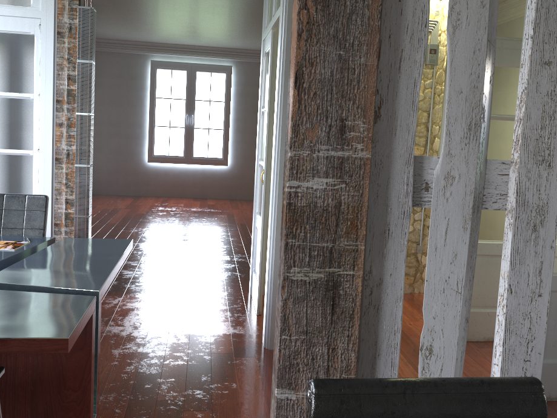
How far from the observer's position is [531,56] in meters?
1.21

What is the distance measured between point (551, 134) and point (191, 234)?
6246 mm

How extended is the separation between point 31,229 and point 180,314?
125 cm

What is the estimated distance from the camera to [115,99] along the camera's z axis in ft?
34.0

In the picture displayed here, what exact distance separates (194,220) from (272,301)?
4911 millimetres

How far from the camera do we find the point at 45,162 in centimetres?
412

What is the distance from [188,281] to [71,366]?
262 cm

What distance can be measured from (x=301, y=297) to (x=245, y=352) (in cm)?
248

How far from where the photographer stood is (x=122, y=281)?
193 inches

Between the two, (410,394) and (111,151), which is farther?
(111,151)

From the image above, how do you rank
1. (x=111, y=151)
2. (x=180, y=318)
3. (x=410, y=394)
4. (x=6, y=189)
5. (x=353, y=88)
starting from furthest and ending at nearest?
(x=111, y=151)
(x=6, y=189)
(x=180, y=318)
(x=353, y=88)
(x=410, y=394)

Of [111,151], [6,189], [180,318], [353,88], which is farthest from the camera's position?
[111,151]

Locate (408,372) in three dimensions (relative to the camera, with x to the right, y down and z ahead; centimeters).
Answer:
(80, 101, 336)

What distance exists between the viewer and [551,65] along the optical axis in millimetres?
1215

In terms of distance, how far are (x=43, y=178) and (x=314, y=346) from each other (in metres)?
3.54

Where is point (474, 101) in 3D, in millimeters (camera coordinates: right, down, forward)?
(444, -244, 1204)

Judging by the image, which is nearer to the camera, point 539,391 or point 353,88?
point 539,391

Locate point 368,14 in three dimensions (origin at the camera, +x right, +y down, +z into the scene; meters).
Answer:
(0.19, -0.40, 1.10)

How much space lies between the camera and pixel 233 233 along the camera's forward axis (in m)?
7.40

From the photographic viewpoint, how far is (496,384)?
0.95m

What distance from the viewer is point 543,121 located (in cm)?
123

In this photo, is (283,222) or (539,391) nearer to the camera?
(539,391)

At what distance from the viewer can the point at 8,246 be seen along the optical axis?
3215 mm
